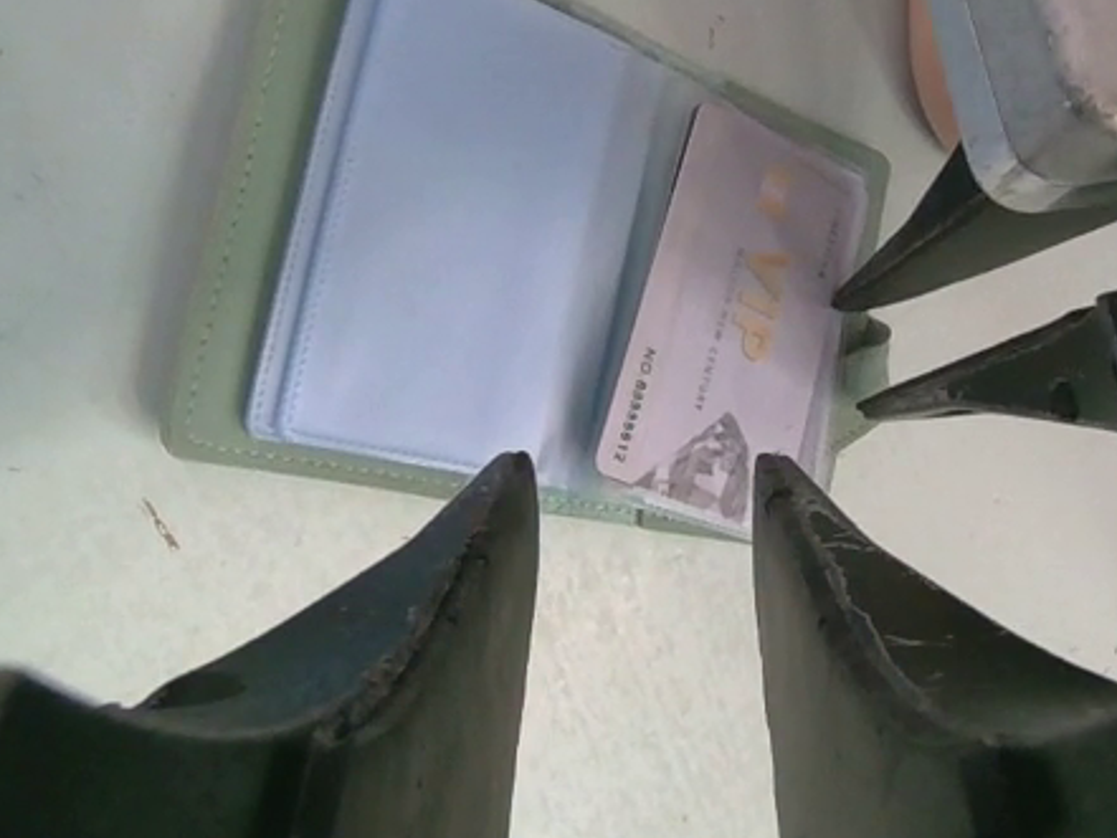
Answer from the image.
To bring the silvery credit card to the card holder at 436,229, should the robot move it toward the left or the right side of the image?
Answer: left
To get the silvery credit card to the card holder at 436,229, which way does it have to go in the frame: down or up?
Answer: up
